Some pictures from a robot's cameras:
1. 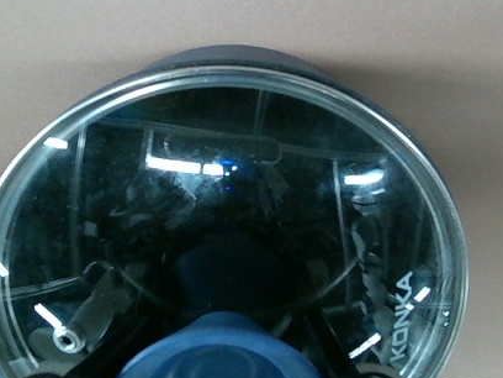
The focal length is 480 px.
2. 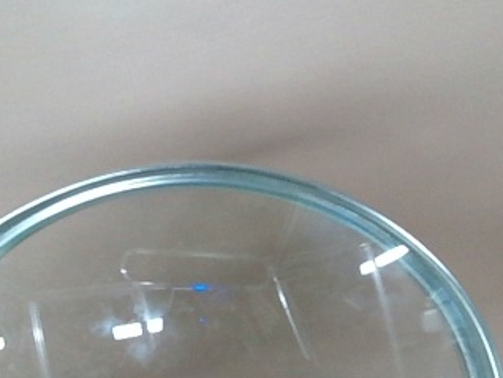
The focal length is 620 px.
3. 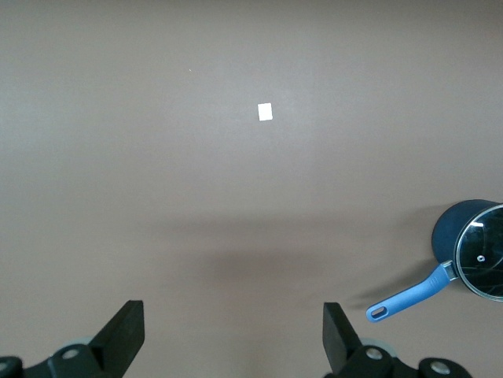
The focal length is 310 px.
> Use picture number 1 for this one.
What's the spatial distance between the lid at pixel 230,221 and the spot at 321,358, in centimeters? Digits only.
7.3
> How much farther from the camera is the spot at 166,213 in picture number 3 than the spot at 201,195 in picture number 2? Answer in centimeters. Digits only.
35.3
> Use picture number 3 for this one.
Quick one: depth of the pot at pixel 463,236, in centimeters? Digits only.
50.3
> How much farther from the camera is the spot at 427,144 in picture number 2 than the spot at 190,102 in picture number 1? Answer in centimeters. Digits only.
18.1
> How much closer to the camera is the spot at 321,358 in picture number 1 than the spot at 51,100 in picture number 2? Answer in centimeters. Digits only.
20.0
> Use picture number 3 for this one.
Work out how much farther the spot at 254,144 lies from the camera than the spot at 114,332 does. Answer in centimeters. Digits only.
46.3
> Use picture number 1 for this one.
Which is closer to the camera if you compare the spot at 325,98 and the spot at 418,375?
spot at 325,98
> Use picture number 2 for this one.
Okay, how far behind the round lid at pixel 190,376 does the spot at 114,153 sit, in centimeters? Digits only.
6.0
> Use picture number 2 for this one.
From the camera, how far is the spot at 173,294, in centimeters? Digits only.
26.0
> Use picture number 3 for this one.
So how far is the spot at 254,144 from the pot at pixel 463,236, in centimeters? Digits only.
39.3
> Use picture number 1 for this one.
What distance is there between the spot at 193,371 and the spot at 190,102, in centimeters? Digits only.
8.7
